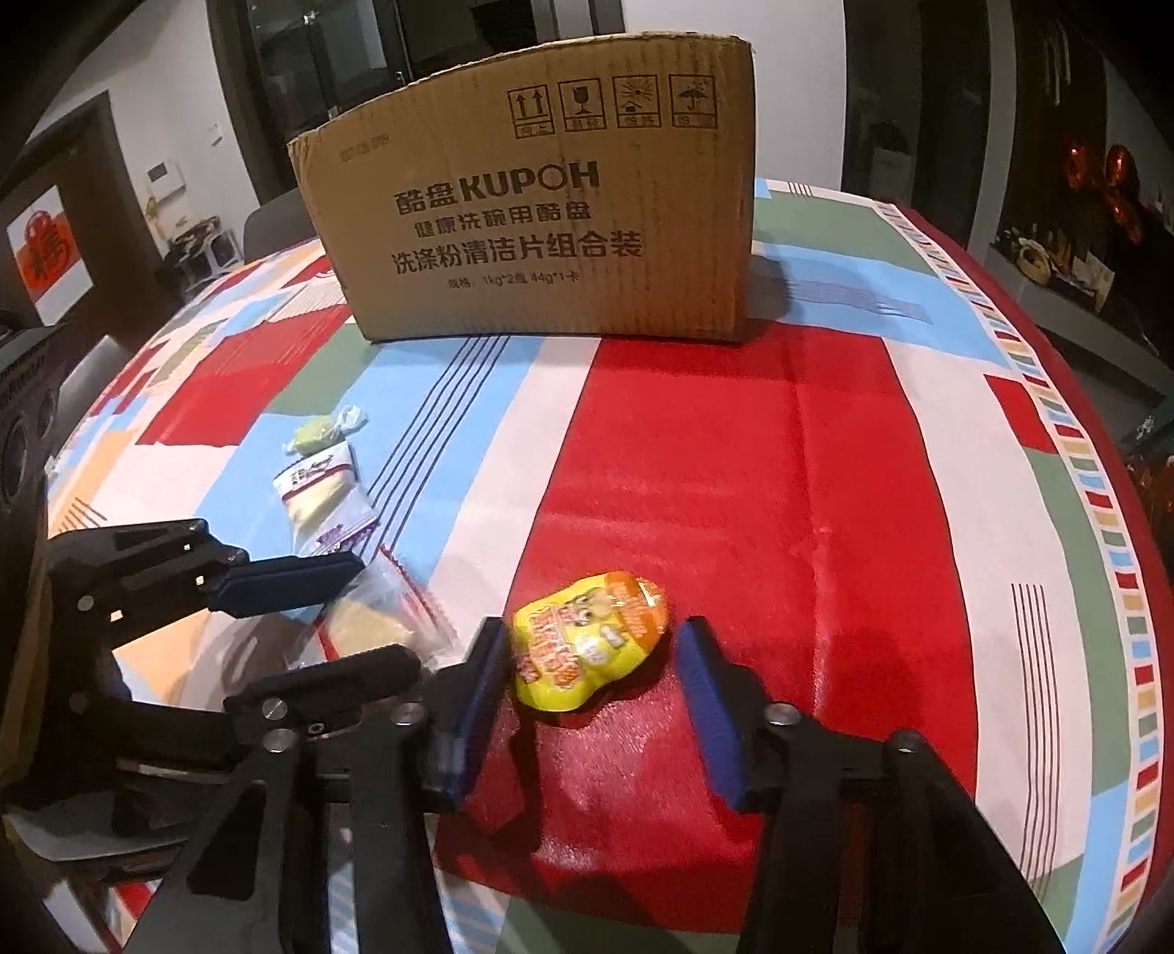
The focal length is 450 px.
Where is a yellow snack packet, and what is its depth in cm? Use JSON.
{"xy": [577, 641], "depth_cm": 11.4}
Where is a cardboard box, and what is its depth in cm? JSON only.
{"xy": [572, 187], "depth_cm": 15.7}
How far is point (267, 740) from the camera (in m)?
0.061
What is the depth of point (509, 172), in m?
0.155
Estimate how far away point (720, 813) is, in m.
0.096
